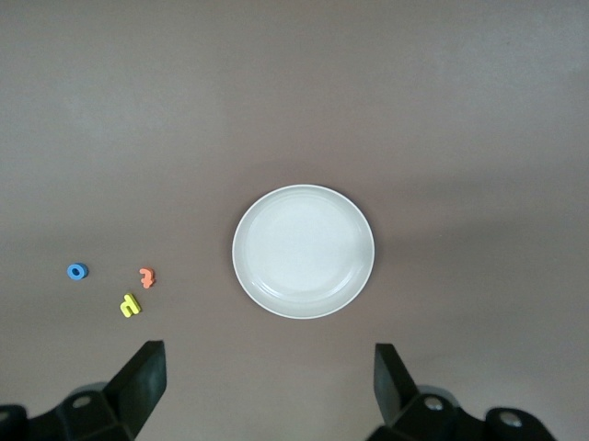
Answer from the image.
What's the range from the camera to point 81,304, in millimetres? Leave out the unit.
541
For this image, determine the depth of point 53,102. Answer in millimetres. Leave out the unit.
469
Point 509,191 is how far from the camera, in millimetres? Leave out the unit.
499
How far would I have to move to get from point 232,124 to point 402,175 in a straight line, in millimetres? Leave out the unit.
243
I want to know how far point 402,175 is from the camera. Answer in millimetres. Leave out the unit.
493
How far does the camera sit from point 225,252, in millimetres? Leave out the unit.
521
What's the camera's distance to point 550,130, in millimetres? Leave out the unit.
478
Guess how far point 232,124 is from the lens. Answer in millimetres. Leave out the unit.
476
